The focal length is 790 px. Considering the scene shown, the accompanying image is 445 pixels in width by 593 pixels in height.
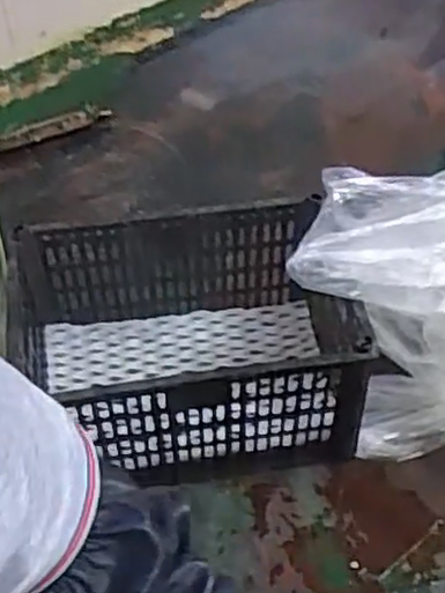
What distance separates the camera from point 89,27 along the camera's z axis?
1674 mm

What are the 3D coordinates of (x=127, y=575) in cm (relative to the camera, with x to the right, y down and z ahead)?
(-4.6, 13.4, 36.9)

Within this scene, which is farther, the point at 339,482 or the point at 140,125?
the point at 140,125

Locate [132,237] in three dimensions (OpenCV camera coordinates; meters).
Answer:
(-0.125, -0.079, 1.130)

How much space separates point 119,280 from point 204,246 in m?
0.139

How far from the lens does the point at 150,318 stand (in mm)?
1226

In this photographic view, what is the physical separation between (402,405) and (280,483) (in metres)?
0.213

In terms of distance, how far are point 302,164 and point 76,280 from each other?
0.570 metres

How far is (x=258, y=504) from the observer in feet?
3.501

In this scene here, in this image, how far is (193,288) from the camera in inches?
47.87

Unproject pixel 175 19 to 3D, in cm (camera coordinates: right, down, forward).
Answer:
(-10.1, -59.4, 182.4)

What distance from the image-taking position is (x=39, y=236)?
3.508 feet

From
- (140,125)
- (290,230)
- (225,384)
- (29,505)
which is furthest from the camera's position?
(140,125)

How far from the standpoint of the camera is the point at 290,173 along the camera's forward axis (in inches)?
59.85

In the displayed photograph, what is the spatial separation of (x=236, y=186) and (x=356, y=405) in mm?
594

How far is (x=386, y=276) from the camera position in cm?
106.8

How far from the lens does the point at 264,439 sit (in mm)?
1066

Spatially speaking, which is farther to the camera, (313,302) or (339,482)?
(313,302)

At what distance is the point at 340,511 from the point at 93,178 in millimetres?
792

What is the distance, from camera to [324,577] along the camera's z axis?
99.1 centimetres

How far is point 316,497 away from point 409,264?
13.54 inches

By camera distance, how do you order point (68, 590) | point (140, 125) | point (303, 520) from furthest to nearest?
point (140, 125) → point (303, 520) → point (68, 590)
